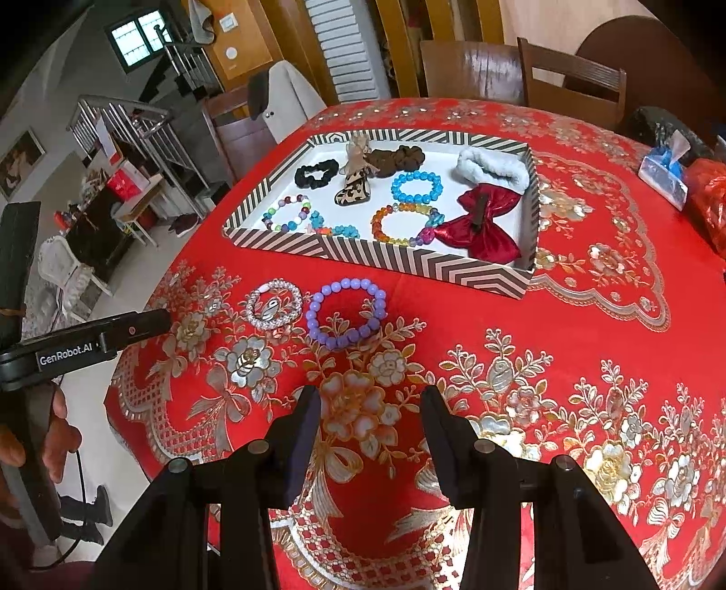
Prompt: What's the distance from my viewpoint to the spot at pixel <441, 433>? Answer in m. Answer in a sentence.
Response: The range from the camera to the spot at pixel <441, 433> is 0.087 m.

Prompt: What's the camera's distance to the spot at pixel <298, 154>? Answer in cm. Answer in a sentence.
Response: From the viewpoint of this photo, the spot at pixel <298, 154> is 36.4 cm away.

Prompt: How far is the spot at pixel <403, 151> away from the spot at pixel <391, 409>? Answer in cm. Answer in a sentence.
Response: A straight line from the spot at pixel <403, 151> to the spot at pixel <391, 409> would be 30.4 cm long.

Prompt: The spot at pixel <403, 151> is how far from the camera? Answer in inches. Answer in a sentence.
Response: The range from the camera to the spot at pixel <403, 151> is 12.1 in.

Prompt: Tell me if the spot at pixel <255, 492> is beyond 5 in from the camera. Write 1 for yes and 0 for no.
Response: 0

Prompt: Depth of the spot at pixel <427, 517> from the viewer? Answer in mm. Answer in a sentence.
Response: Measured from the camera, the spot at pixel <427, 517> is 146 mm away.

